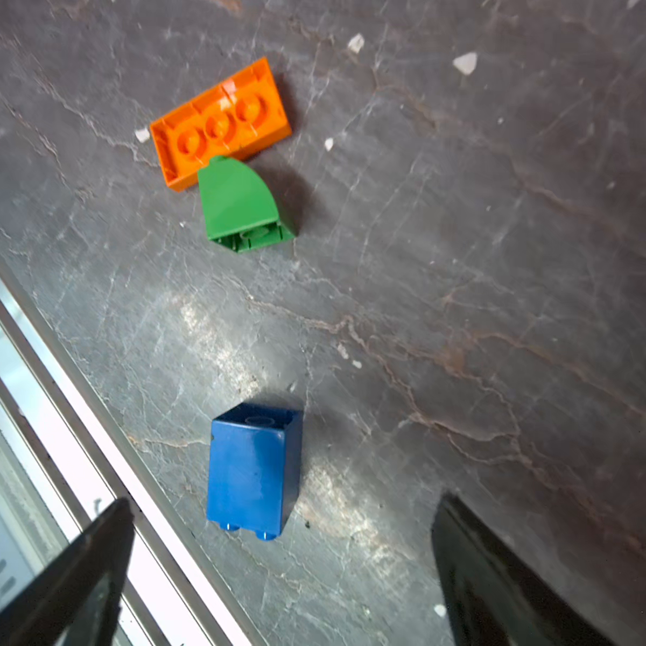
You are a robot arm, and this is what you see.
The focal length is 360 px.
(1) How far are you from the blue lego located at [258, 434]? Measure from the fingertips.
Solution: around 4.9 centimetres
